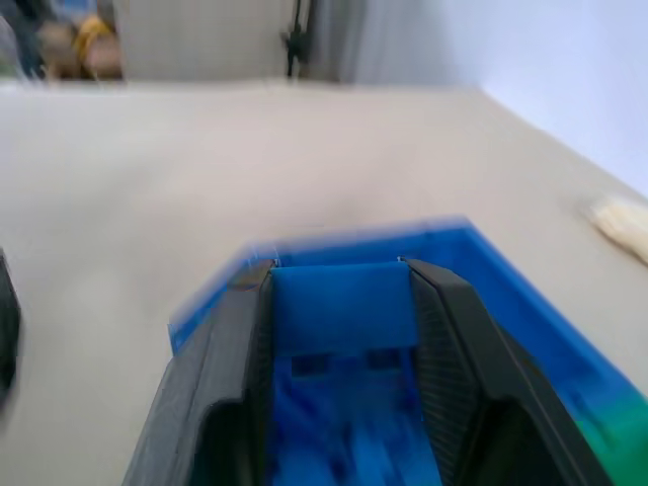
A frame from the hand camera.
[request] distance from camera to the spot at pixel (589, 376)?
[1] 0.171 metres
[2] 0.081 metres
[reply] [1] 0.171 metres
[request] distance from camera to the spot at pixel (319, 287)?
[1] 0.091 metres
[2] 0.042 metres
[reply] [1] 0.091 metres
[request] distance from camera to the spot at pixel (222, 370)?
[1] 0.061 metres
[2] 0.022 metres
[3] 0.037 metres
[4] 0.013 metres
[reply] [1] 0.061 metres
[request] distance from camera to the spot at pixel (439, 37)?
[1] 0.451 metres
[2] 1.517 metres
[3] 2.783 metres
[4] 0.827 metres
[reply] [4] 0.827 metres
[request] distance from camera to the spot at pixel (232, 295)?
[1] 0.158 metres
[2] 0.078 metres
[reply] [2] 0.078 metres
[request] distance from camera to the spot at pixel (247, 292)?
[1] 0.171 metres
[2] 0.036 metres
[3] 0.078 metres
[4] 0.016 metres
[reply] [3] 0.078 metres
